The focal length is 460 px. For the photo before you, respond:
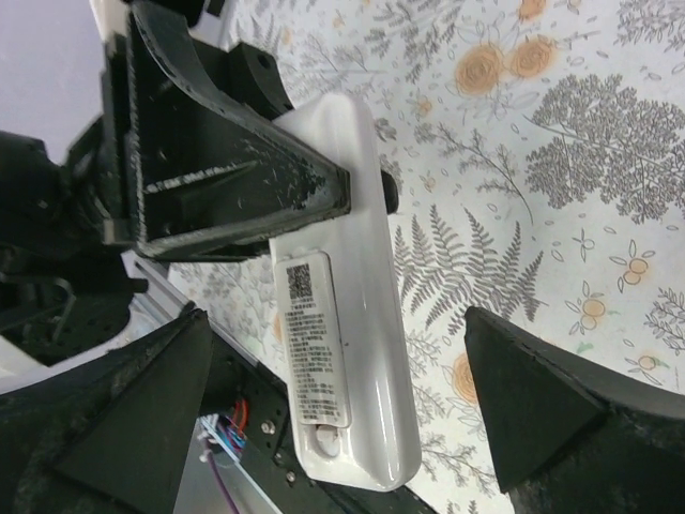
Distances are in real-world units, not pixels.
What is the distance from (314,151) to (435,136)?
0.262 metres

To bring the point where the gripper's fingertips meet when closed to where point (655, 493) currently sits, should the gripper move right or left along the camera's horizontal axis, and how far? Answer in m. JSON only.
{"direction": "right", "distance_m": 0.043}

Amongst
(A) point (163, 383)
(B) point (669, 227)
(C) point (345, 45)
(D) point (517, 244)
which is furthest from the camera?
(C) point (345, 45)

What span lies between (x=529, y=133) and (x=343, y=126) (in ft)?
0.758

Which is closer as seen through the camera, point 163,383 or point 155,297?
point 163,383

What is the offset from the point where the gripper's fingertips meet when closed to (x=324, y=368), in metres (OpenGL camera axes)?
(-0.004, -0.016, -0.001)

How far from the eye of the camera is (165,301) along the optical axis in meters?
0.665

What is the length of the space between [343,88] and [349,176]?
34.5 centimetres

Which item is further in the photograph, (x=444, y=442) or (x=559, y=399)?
(x=444, y=442)

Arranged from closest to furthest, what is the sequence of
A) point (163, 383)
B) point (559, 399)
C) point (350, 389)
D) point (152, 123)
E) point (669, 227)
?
point (559, 399), point (163, 383), point (350, 389), point (152, 123), point (669, 227)

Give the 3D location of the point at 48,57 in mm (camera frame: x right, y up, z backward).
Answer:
(-358, 243, -559)

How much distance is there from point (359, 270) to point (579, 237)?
0.222 metres

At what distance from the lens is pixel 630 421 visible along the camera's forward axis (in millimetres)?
64

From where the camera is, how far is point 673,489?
5.7cm

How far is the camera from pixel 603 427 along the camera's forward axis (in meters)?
0.071

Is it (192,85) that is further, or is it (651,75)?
(651,75)

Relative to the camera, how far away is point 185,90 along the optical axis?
0.540ft

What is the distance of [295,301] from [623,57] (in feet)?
0.916

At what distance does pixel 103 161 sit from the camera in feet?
0.694

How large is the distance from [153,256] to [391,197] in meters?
0.091

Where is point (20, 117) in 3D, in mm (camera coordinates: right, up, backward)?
(-394, 171, -562)

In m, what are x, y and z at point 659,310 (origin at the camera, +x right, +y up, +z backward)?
(0.190, -0.032, -0.274)

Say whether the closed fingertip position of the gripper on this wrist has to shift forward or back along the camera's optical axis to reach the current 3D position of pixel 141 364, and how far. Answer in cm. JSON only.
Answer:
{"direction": "back", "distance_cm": 5.2}

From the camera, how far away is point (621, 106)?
11.62 inches

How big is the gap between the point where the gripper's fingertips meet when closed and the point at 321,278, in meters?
0.014

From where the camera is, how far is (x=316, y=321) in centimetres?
15.2

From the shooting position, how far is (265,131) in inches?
6.01
